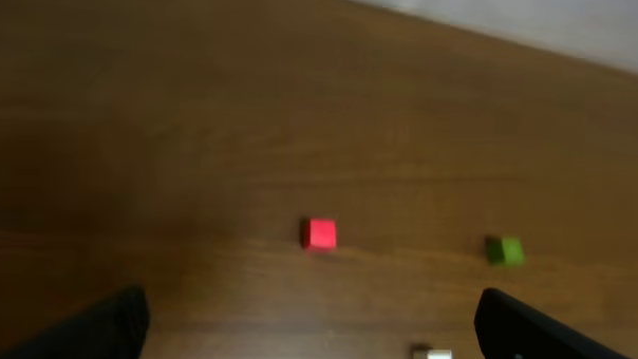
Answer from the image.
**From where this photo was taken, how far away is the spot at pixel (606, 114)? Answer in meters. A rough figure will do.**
roughly 0.59 meters

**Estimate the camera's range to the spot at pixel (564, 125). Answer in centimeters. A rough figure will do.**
roughly 55 centimeters

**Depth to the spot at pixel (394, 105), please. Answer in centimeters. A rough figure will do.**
roughly 46 centimeters

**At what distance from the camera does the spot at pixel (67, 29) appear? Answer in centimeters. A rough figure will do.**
roughly 36 centimeters

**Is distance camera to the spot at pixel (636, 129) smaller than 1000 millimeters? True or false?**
true

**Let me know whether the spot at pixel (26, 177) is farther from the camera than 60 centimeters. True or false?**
false

